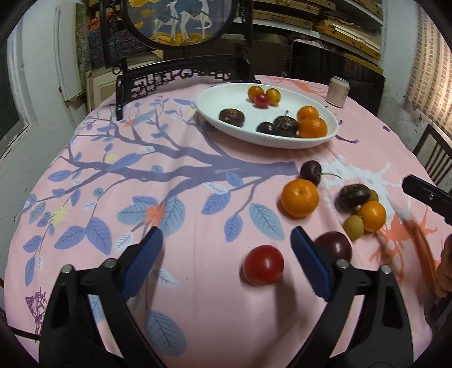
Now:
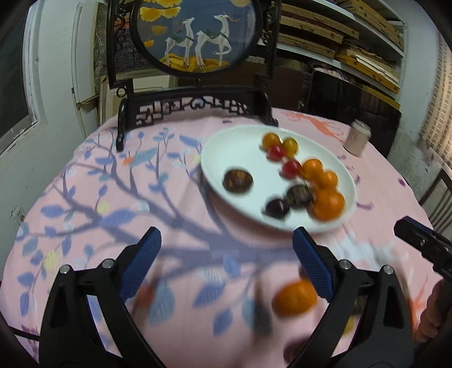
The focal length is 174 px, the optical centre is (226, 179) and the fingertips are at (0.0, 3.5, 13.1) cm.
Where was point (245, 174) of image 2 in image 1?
[237, 111]
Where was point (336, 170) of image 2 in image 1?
[316, 107]
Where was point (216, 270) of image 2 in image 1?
[221, 183]
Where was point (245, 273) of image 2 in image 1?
[247, 183]
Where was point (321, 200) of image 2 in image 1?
[304, 124]
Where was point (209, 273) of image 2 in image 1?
[214, 186]
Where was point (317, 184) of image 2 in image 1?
[300, 117]
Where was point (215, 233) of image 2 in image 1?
[216, 155]
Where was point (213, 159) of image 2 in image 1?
[208, 104]
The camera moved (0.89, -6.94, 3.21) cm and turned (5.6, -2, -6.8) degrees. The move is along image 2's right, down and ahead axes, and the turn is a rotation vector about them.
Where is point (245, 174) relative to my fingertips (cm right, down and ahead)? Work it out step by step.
Same point in image 1: (237, 111)
Lens distortion: too large to triangulate
Depth by eye ≈ 22.9 cm
Right of the camera = (x - centre x) * depth / focal length = (245 - 226) * 22.9 / 174 = 2.5 cm
Down from the camera = (y - centre y) * depth / focal length = (174 - 179) * 22.9 / 174 = -0.7 cm
Offset = (right, down, depth) - fingertips = (2.5, -0.7, 22.9) - (0.0, 3.5, 13.1) = (2.5, -4.2, 9.8) cm
Would closing now pinch that exact spot? no
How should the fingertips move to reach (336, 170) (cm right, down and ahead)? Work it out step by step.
Same point in image 1: (316, 107)
Lens distortion: too large to triangulate
Depth by eye ≈ 27.7 cm
Right of the camera ≈ 20.5 cm
Down from the camera ≈ -1.6 cm
Offset = (right, down, depth) - fingertips = (20.5, -1.6, 27.7) - (0.0, 3.5, 13.1) = (20.5, -5.1, 14.6) cm
Would closing now pinch that exact spot? no
